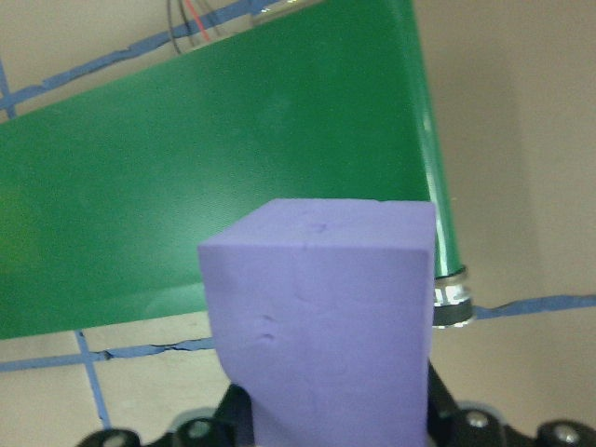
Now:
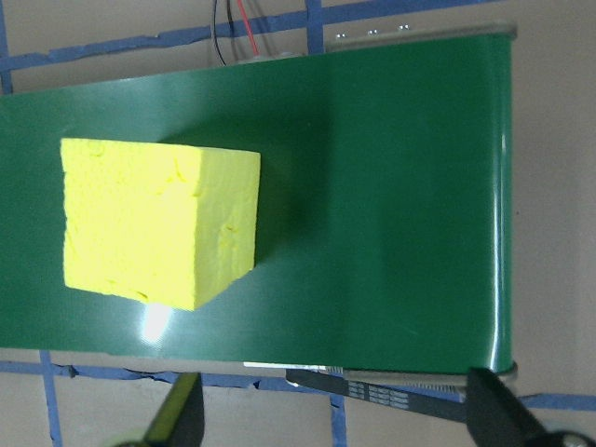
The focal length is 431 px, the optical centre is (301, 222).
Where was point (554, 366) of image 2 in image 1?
[522, 274]
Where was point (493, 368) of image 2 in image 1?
[443, 272]
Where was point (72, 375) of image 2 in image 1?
[108, 359]
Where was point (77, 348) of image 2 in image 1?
[99, 320]
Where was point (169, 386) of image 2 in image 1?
[191, 353]
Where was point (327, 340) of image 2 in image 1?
hidden
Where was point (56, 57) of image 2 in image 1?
[49, 83]
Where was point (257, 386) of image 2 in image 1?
hidden
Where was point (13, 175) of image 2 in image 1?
[24, 182]
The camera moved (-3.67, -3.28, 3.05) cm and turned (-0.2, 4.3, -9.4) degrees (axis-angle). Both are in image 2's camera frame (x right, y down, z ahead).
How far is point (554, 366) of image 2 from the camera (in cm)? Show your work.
Same point in image 1: (522, 274)
Lens distortion: small
Corrected for the turn = (522, 274) rotated by (0.2, -4.3, 9.4) degrees = (472, 302)
Parallax in x = 472 - 554 = -82 px
Pixels from centre = 472 - 301 = 171 px
Depth = (focal length × move right - pixels from centre × move ahead) / parallax = (431 × (-3.67) - 171 × 3.05) / (-82) = (-1581.77 - 521.55) / (-82) = -2103.32 / (-82) = 25.7 cm
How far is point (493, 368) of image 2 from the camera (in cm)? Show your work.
Same point in image 1: (443, 272)
Lens distortion: small
Corrected for the turn = (443, 272) rotated by (0.2, -4.3, 9.4) degrees = (398, 289)
Parallax in x = 398 - 493 = -95 px
Pixels from centre = 398 - 301 = 97 px
Depth = (focal length × move right - pixels from centre × move ahead) / parallax = (431 × (-3.67) - 97 × 3.05) / (-95) = (-1581.77 - 295.85) / (-95) = -1877.62 / (-95) = 19.8 cm
